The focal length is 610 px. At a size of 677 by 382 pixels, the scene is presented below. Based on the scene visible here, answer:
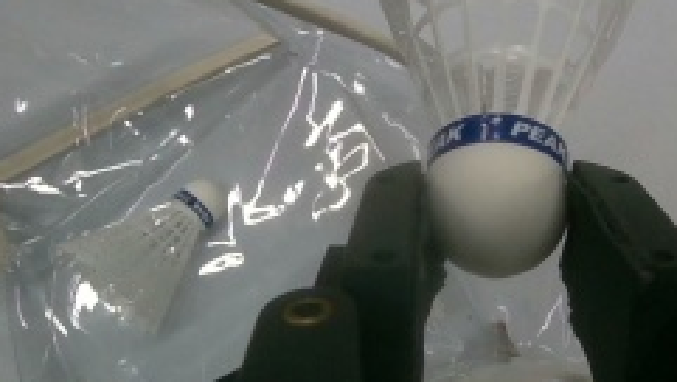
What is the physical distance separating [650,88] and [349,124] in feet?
0.706

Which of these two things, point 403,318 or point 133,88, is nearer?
point 403,318

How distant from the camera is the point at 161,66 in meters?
0.380

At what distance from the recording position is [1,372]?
1.148ft

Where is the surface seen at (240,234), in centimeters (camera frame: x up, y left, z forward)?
(-2.5, 5.4, 36.5)

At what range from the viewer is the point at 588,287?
8.7cm

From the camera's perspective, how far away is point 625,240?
0.077 m

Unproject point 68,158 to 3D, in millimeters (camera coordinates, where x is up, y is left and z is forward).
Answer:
(18, 148, 369)

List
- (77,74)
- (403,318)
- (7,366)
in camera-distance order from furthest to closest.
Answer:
(77,74) → (7,366) → (403,318)

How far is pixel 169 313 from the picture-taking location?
0.353m

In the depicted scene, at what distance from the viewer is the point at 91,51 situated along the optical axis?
14.94 inches

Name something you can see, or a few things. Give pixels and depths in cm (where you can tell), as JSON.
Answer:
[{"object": "bag", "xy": [125, 105], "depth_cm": 37.5}, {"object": "cork", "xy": [495, 212]}]

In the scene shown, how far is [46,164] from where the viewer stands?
368 millimetres

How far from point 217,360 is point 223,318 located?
0.90 inches

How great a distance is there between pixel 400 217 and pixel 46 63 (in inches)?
13.61

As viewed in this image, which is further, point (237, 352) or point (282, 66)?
point (282, 66)

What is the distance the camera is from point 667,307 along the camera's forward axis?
6.9cm

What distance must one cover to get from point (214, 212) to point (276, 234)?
0.040 meters
